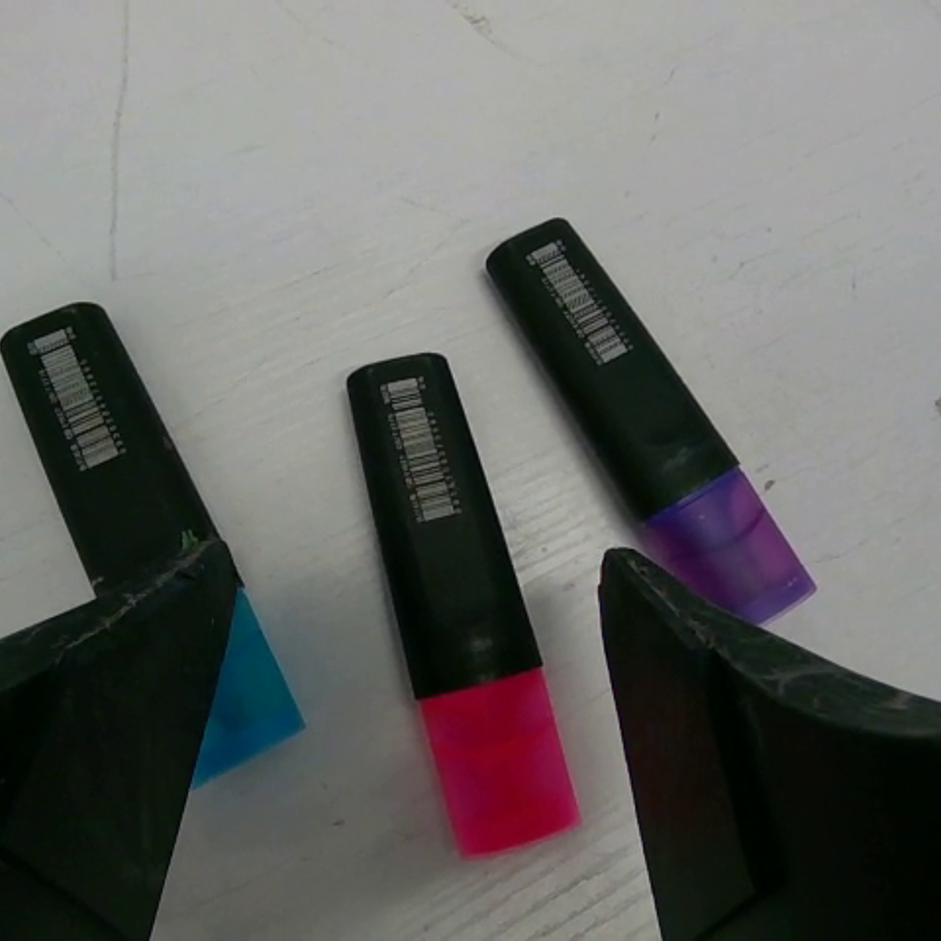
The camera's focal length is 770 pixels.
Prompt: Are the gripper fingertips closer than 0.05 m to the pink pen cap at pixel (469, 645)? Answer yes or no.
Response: Yes

